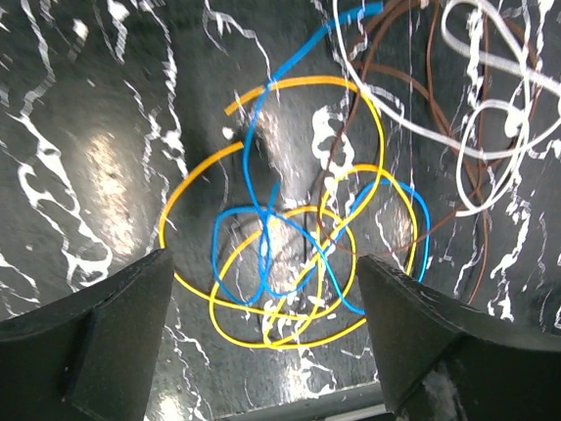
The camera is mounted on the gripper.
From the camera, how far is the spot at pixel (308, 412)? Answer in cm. 28.7 cm or so.
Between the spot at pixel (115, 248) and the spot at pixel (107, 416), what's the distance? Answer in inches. About 5.9 in apart.
